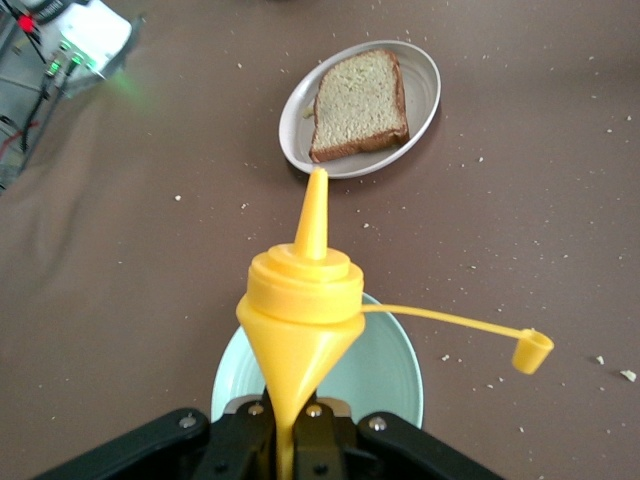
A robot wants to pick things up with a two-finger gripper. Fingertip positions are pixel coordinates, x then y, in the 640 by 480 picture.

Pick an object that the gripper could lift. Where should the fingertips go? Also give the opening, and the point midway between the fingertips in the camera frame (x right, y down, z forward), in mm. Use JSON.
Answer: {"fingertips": [[526, 378], [532, 321]], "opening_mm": 39, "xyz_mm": [145, 75, 268]}

